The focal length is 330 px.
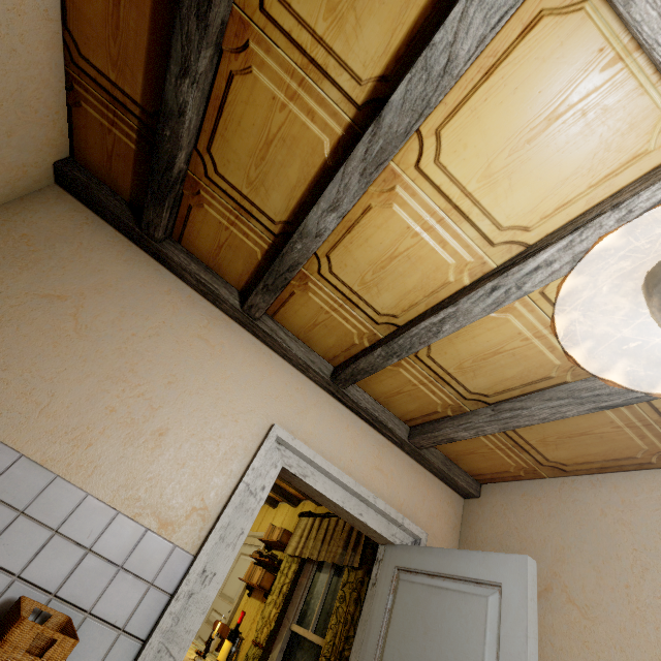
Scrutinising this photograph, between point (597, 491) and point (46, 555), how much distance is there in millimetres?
3181

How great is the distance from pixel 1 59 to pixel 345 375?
2.45 meters

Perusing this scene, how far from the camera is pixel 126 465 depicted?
181 centimetres

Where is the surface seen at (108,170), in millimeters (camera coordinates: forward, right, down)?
(2154, -1444, -1040)

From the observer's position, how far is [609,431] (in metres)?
2.00

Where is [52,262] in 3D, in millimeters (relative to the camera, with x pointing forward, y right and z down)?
(2033, -1712, -416)

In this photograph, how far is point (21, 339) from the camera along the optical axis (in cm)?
179

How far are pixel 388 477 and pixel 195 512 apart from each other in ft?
4.88

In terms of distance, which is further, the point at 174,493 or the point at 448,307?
the point at 174,493

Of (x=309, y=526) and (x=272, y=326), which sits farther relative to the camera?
(x=309, y=526)

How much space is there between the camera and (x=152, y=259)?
2.39 meters

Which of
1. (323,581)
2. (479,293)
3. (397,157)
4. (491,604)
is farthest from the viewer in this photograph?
(323,581)

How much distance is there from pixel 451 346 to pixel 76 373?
219cm

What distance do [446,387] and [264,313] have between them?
56.1 inches

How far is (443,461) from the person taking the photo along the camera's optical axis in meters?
2.86

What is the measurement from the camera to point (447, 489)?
9.75ft

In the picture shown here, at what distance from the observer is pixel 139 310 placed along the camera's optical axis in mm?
2193

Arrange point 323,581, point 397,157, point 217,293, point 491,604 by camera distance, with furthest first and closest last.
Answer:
point 323,581 → point 217,293 → point 491,604 → point 397,157

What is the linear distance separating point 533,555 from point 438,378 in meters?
1.39

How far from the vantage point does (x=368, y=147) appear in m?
1.34

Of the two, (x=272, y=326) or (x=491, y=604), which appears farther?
(x=272, y=326)

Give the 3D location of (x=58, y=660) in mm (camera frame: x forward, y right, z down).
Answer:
(1164, -959, 1162)

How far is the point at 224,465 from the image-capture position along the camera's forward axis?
2070mm
